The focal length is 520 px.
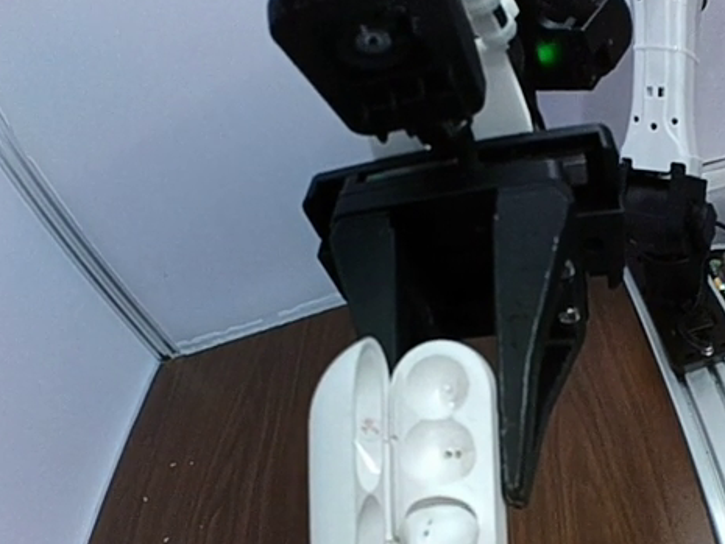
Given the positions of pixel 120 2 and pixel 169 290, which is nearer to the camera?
pixel 120 2

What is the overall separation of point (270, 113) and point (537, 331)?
571mm

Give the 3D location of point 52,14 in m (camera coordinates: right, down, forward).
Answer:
(-0.417, -0.341, 0.563)

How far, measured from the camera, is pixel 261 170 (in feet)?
2.213

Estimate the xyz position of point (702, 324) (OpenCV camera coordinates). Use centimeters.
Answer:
(30.8, 4.5, 40.5)

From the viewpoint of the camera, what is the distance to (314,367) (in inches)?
25.09

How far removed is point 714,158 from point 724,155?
0.049 feet

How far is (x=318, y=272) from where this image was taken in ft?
2.490

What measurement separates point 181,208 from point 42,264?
0.243m

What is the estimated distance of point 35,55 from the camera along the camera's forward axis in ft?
1.966

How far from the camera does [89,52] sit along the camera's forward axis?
1.949ft

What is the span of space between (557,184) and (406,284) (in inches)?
1.94

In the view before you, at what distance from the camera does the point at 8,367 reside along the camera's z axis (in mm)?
600

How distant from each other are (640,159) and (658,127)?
0.032 m

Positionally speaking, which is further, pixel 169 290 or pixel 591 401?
pixel 169 290

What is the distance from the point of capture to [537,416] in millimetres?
122

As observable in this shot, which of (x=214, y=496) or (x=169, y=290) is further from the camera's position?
(x=169, y=290)

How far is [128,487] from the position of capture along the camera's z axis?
2.037 ft

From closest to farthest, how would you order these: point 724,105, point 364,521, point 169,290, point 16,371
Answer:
point 364,521 < point 724,105 < point 16,371 < point 169,290

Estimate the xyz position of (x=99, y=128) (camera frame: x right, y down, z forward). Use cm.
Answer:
(-37.3, -20.3, 66.2)

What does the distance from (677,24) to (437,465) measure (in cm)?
40.6

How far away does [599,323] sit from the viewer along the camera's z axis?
1.583ft

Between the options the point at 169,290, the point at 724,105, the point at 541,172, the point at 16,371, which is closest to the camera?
the point at 541,172
